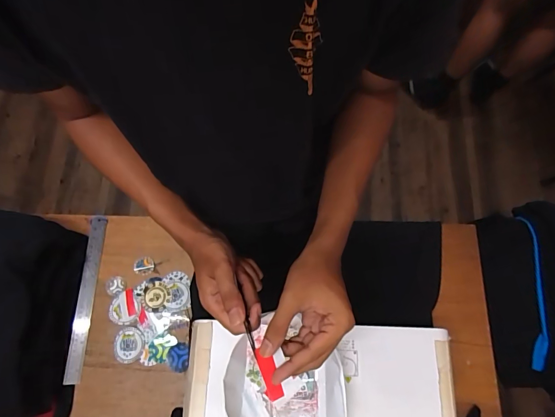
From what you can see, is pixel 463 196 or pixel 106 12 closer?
pixel 106 12

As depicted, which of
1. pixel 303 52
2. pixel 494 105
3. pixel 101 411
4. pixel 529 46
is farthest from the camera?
pixel 494 105

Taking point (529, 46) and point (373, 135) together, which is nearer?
point (373, 135)

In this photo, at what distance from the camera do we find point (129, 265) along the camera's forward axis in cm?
73.2

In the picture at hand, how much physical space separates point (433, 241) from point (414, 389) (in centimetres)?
30.0

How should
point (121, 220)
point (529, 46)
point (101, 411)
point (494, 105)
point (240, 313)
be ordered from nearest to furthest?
point (240, 313) → point (101, 411) → point (121, 220) → point (529, 46) → point (494, 105)

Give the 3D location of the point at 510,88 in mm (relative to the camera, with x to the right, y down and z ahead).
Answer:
(1065, -548, 1593)

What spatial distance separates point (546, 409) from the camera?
1397 mm

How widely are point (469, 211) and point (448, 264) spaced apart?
0.966 m

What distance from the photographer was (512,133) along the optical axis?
161.5 centimetres

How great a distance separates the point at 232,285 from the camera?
389mm

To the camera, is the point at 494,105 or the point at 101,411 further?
the point at 494,105

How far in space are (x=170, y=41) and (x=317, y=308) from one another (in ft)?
1.228

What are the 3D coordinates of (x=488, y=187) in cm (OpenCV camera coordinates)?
(97.1, -9.6, 160.0)

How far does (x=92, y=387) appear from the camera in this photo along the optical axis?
0.668 m

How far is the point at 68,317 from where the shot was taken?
26.39 inches

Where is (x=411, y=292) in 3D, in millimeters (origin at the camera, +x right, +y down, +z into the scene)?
(241, 150, 625)

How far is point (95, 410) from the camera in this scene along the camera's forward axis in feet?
2.155

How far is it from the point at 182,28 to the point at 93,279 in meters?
0.533

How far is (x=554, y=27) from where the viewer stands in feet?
4.600

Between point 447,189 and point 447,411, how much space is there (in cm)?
127.4

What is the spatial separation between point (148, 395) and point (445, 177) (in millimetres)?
1489

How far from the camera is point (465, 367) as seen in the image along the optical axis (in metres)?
0.686
